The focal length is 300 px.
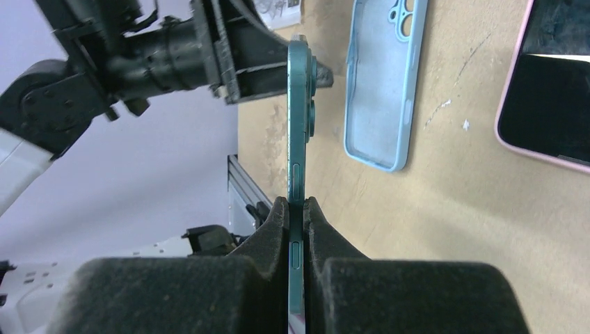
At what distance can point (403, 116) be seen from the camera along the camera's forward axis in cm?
24.3

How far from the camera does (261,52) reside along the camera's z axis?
0.24 m

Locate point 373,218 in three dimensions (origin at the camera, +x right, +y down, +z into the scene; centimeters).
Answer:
(7.3, 4.6, 30.4)

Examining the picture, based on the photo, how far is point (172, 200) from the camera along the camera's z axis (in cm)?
68.9

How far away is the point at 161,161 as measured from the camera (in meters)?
0.64

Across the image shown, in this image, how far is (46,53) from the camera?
0.47 meters

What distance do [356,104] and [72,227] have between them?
624 mm

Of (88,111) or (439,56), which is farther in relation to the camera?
(88,111)

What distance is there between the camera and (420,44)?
0.740 feet

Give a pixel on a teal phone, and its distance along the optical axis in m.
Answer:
[299,133], 0.116 m

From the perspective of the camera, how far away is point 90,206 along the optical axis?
23.74 inches

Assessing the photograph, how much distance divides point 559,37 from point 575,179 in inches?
2.87

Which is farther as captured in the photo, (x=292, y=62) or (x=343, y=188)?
(x=343, y=188)

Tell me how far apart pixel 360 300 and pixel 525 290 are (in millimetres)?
214

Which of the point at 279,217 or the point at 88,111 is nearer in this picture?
the point at 279,217

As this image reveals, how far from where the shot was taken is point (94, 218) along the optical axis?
2.026ft

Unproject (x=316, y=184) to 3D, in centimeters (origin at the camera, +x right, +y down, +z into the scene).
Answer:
(2.1, 1.6, 39.1)

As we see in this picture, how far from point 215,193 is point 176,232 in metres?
0.13
